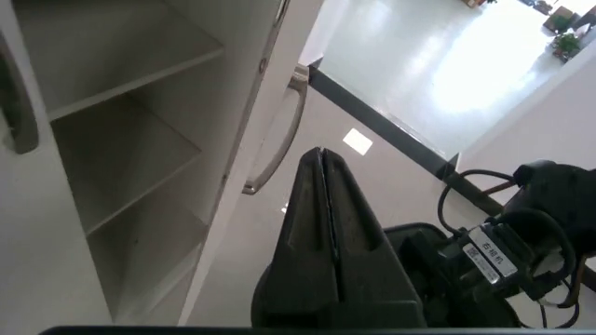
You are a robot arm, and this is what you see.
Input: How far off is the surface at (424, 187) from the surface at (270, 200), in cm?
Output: Approximately 80cm.
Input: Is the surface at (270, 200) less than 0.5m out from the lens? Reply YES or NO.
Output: NO.
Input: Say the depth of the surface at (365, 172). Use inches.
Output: Depth: 55in.
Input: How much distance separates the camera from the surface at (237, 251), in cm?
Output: The surface at (237, 251) sits about 95cm away.
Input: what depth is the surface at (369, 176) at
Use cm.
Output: It's roughly 138cm from the lens.
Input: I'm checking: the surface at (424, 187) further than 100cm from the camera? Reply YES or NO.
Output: YES.
